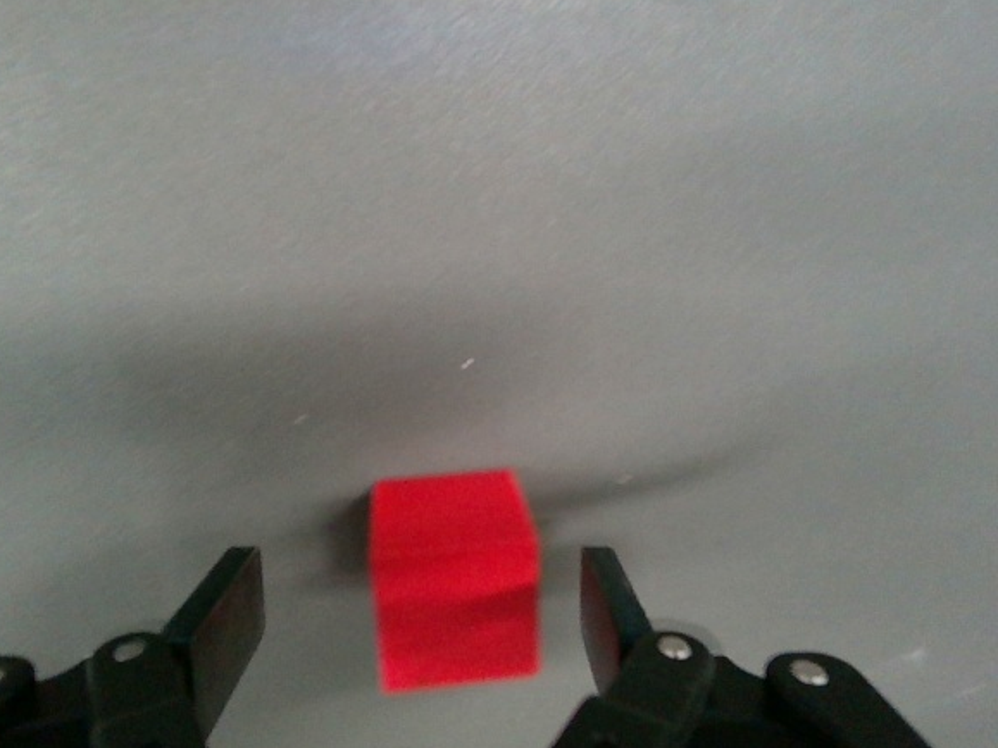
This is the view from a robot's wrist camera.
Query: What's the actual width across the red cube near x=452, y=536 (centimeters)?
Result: It's about 3.4 centimetres across.
